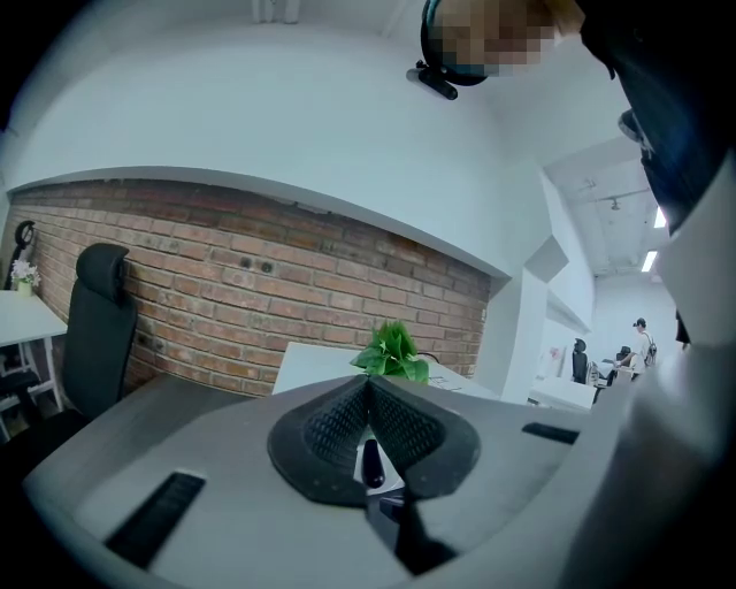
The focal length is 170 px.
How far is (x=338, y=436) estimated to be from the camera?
7.3cm

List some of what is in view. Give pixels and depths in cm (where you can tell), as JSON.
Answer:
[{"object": "leafy green potted plant", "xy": [395, 347], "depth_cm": 30.6}, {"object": "black office chair", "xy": [94, 316]}, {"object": "red brick wall", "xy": [253, 298], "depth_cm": 48.0}]

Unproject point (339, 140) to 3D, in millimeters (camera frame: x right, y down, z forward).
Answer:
(-85, -475, 436)

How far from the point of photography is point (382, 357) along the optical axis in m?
0.316

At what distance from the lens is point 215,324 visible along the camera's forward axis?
0.437 m

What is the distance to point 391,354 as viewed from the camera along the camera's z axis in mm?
310

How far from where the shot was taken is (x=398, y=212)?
49.7cm

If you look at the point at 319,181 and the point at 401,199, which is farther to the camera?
the point at 401,199

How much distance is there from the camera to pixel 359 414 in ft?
0.305

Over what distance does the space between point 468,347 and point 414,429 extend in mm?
891

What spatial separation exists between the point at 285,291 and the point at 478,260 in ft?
2.426

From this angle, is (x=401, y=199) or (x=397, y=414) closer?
(x=397, y=414)

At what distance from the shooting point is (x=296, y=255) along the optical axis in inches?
20.61

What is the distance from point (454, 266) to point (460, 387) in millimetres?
576

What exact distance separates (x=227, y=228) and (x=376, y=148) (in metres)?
0.549

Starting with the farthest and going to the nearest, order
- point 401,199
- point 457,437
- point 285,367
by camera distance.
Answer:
1. point 401,199
2. point 285,367
3. point 457,437

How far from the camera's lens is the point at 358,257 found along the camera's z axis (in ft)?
1.940

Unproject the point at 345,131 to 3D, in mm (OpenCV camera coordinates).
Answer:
(-70, -525, 441)
